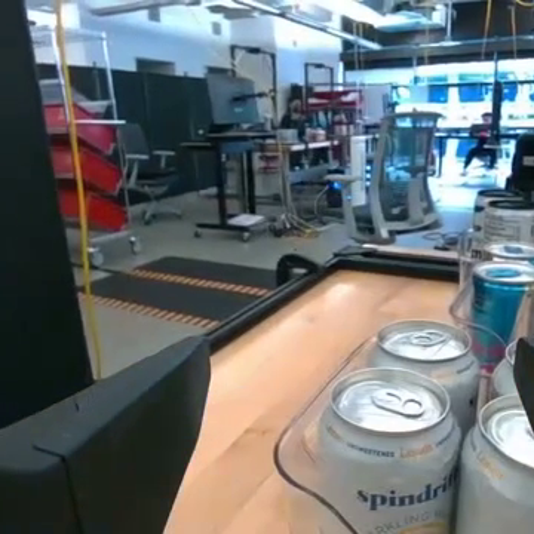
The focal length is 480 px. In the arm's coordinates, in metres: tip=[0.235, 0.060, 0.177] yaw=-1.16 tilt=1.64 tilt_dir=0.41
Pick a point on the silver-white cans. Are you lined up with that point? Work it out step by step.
Silver-white cans: at (393, 430)
Where the gripper would land if lowered vertically: below the picture
Gap right in the picture: about 0.013 m
Gap up in the picture: about 0.071 m
Picture right, in the arm's axes = (cos(yaw), sin(yaw)) = (cos(-1.16), sin(-1.16)) = (0.399, -0.917)
Picture up, in the arm's axes = (-sin(yaw), cos(yaw)) = (0.917, 0.399)
Move = gap right * picture right + gap up * picture up = 0.013 * (0.399, -0.917) + 0.071 * (0.917, 0.399) = (0.070, 0.016) m
Target = tip + move = (0.235, 0.060) + (0.070, 0.016) = (0.305, 0.076) m
Distance to move = sqrt(0.070^2 + 0.016^2) = 0.072 m
Lined up (within 0.02 m)? 0.072 >= 0.02, so no
